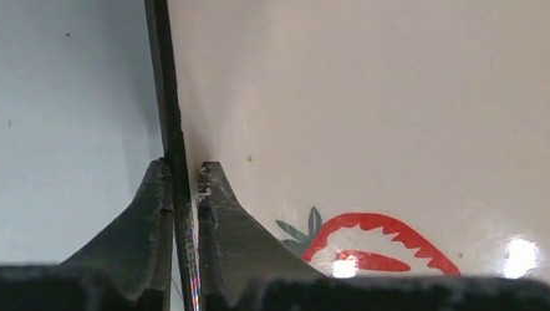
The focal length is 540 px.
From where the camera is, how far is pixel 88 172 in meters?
0.157

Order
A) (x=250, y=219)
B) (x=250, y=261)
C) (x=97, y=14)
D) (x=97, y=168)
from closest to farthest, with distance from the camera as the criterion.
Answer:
(x=250, y=261)
(x=250, y=219)
(x=97, y=14)
(x=97, y=168)

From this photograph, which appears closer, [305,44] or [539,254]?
[305,44]

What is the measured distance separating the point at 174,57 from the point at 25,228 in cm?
7.6

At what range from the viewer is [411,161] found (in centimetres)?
17.0

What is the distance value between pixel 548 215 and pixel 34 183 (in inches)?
6.46

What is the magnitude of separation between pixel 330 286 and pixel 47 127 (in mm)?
133

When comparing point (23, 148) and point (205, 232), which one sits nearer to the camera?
point (205, 232)

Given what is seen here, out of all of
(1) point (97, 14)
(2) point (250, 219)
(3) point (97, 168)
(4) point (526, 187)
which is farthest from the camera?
(4) point (526, 187)

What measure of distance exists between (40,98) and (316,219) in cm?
9.2

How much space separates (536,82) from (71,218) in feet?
0.474

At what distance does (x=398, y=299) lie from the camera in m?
0.036

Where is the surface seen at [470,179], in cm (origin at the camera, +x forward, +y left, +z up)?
(17.7, -5.9, -0.7)

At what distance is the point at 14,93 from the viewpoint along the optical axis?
5.56 inches

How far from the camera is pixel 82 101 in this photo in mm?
146

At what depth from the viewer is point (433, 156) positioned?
17.0 centimetres

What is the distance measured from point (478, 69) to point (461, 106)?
0.012 m

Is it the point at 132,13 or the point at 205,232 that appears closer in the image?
the point at 205,232

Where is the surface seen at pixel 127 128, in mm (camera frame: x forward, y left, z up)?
(152, 43, 8)

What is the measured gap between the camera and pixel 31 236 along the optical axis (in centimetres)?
16.5

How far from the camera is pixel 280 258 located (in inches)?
3.41

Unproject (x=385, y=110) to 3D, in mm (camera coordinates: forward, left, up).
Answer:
(160, -31, 13)

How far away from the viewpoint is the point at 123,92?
0.481ft
